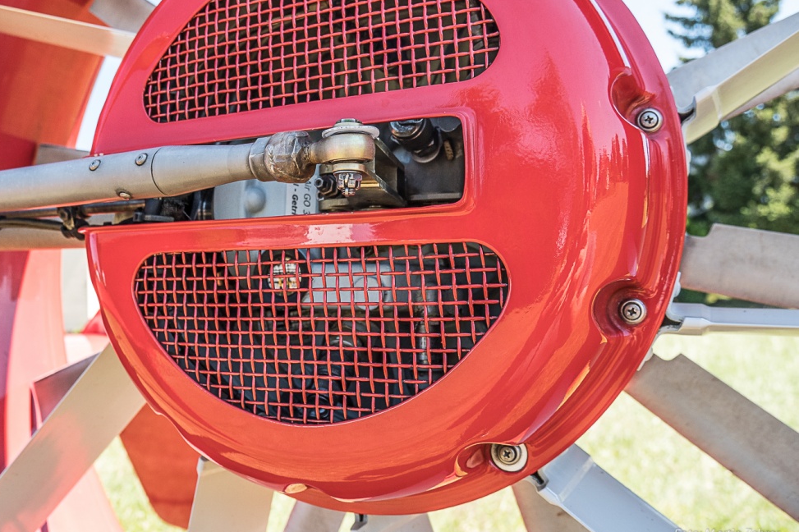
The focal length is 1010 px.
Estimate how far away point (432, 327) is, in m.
0.655
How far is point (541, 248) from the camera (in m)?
0.627
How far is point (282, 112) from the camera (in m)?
0.702
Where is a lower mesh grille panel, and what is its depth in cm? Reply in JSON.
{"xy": [321, 321], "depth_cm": 68.0}
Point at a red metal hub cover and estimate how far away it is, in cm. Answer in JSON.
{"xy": [413, 272], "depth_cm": 64.1}
